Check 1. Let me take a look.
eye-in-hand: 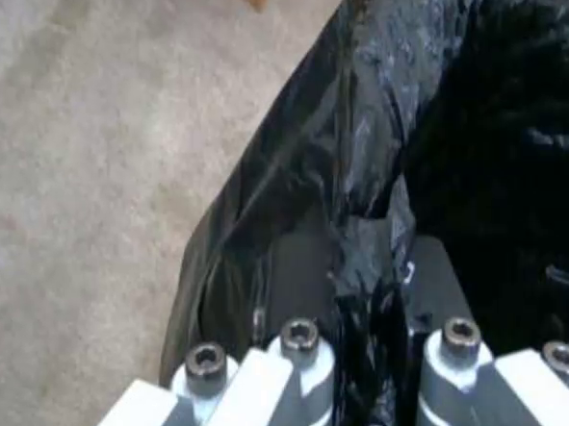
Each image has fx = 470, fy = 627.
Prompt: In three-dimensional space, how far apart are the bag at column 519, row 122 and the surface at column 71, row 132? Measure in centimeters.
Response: ~58.9 centimetres

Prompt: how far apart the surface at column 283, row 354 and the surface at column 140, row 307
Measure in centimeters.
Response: It comes to 49.8 centimetres.

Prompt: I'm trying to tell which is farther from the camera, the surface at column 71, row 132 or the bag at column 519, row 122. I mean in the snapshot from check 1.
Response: The surface at column 71, row 132 sits farther back.

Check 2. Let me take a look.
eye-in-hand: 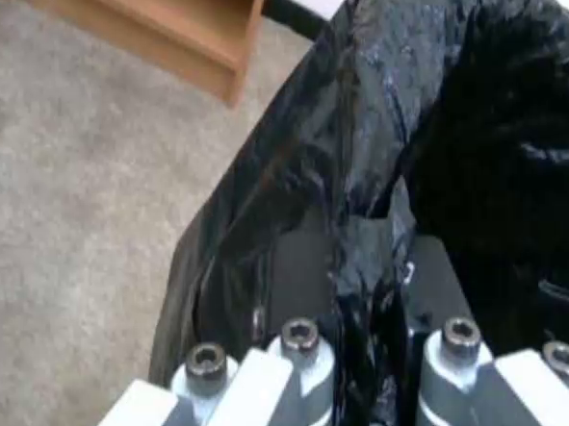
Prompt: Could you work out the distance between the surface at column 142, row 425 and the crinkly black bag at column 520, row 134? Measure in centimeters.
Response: Looks like 21.7 centimetres.

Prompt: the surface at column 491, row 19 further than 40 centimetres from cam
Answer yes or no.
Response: No.

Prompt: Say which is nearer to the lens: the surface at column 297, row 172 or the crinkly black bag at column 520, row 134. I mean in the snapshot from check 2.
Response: the surface at column 297, row 172

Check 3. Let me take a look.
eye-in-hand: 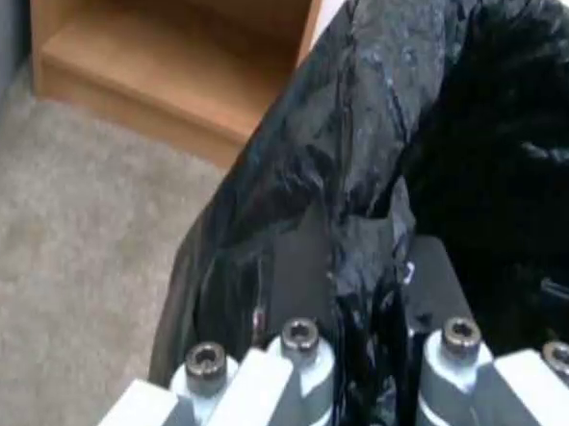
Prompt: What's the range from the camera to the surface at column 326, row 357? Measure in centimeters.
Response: Around 8.7 centimetres.

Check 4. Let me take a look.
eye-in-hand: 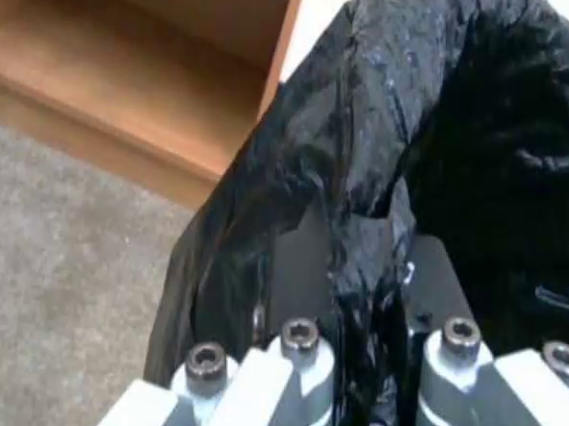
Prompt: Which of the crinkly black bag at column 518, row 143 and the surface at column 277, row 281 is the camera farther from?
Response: Looks like the crinkly black bag at column 518, row 143.

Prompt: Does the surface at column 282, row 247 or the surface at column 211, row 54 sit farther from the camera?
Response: The more distant is the surface at column 211, row 54.

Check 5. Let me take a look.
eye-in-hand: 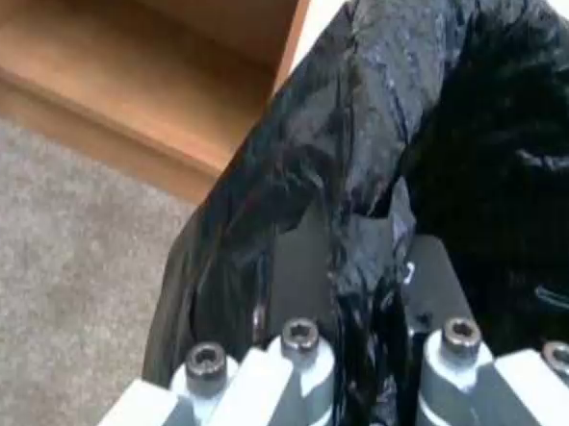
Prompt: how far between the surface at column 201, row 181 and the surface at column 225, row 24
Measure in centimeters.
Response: About 29.8 centimetres.

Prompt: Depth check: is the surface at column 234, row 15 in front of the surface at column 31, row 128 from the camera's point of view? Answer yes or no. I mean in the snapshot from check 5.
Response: No.

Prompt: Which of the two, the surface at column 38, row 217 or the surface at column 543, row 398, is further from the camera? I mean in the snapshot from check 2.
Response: That's the surface at column 38, row 217.

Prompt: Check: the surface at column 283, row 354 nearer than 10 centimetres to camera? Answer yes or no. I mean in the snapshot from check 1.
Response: Yes.

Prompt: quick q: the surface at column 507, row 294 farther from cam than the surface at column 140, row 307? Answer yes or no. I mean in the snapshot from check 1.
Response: No.

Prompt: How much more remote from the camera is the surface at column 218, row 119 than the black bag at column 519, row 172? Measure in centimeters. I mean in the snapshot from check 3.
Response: Something like 51.3 centimetres.

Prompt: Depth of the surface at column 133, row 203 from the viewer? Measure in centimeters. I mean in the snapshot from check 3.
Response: Around 68.5 centimetres.

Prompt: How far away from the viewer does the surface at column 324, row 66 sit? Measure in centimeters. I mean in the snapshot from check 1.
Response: Looks like 11.5 centimetres.

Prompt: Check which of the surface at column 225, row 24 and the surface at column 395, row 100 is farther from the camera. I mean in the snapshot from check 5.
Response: The surface at column 225, row 24 is farther.

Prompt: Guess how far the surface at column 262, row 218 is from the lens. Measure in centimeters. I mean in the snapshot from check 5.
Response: Roughly 12.2 centimetres from the viewpoint.

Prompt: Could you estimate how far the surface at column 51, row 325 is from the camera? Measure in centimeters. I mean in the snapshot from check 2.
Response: The depth is 49.9 centimetres.

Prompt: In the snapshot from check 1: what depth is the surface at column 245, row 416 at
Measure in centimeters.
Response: Roughly 6.2 centimetres from the viewpoint.

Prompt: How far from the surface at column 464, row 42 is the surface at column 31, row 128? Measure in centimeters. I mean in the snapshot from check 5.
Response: 64.0 centimetres or so.

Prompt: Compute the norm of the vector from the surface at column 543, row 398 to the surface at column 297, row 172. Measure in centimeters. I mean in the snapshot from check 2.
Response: I get 6.7 centimetres.

